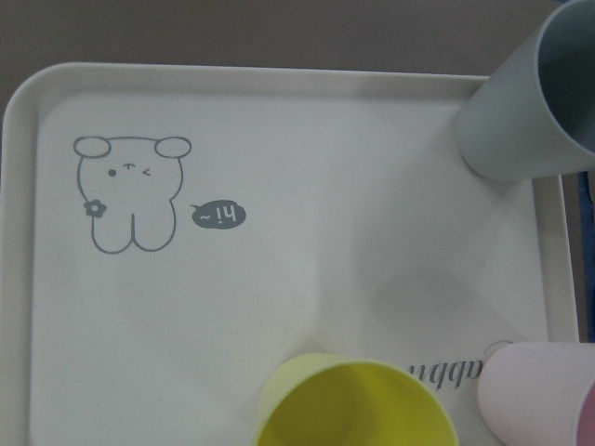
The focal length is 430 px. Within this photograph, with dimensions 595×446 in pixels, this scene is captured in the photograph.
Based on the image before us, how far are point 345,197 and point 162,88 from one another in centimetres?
11.9

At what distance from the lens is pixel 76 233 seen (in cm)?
22.3

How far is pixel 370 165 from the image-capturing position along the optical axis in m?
0.25

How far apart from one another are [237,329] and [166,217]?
0.232ft

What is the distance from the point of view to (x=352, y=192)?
0.25 m

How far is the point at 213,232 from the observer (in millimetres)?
236

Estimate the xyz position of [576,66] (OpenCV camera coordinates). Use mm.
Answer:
(147, -84, 226)

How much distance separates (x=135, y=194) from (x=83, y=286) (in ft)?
0.18

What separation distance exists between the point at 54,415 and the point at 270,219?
0.14 m

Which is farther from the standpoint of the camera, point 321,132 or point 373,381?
point 321,132

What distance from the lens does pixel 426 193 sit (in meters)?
0.26

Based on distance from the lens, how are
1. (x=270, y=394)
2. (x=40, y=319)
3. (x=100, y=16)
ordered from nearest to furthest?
1. (x=270, y=394)
2. (x=40, y=319)
3. (x=100, y=16)

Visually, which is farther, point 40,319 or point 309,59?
point 309,59

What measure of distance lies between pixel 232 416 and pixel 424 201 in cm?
16.1

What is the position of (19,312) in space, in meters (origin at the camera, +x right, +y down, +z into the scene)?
(-0.137, 0.043, 0.212)

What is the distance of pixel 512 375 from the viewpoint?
22.0 cm

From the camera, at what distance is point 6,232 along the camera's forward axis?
213 mm

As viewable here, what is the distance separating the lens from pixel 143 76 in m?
0.23

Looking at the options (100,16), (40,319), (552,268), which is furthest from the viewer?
(552,268)

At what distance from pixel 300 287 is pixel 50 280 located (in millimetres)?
129

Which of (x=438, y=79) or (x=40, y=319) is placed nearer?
(x=40, y=319)

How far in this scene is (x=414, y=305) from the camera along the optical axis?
0.25 metres

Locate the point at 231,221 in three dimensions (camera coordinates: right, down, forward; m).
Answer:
(-0.037, -0.002, 0.238)
